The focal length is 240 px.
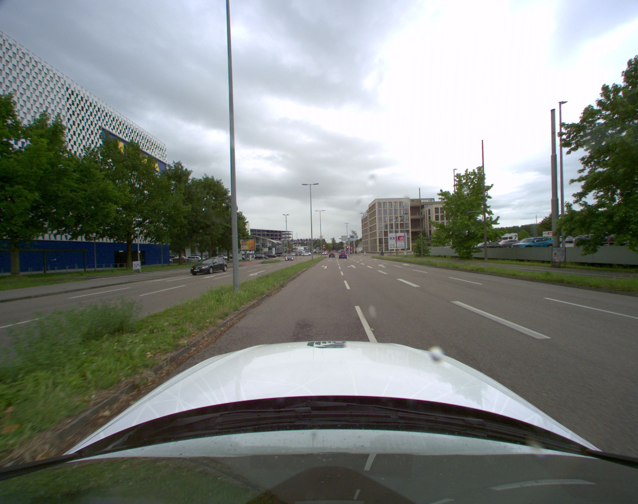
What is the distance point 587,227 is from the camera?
12.6 meters

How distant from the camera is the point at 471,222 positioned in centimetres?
2474

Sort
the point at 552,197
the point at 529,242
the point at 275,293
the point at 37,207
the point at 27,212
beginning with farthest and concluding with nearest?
the point at 529,242 > the point at 37,207 > the point at 27,212 > the point at 552,197 > the point at 275,293

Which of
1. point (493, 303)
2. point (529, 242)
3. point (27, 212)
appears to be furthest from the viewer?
point (529, 242)

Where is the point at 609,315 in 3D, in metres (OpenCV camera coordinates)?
(6.39, 1.43, 5.32)

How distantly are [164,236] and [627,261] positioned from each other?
47.5 m

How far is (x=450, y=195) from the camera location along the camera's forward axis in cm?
2585

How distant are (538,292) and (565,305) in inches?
90.1

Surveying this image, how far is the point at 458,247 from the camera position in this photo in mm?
28416

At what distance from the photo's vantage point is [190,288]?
11078mm

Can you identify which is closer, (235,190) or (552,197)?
(235,190)

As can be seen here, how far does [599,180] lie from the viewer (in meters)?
11.5

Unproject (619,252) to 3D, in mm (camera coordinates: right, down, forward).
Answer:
(21218, 110, 17115)

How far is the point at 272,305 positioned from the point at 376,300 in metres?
3.17

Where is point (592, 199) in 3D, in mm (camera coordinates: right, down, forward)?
(14273, -2678, 12652)

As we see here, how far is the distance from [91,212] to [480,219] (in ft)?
125

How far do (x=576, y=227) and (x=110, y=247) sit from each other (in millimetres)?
59163

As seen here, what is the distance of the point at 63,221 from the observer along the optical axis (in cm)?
2207

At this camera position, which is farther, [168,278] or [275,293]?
[168,278]

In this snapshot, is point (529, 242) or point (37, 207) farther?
point (529, 242)

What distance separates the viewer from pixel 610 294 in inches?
300

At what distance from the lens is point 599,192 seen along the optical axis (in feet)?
40.8

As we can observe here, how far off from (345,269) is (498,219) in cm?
1783
